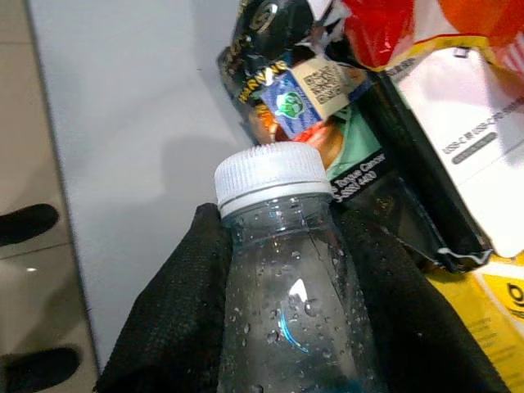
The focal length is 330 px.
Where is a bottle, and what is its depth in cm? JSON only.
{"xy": [297, 327], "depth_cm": 7.4}
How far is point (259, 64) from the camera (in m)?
0.109
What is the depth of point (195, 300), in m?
0.063
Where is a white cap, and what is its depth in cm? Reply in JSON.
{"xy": [264, 172], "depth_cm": 8.7}
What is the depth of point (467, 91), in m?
0.108
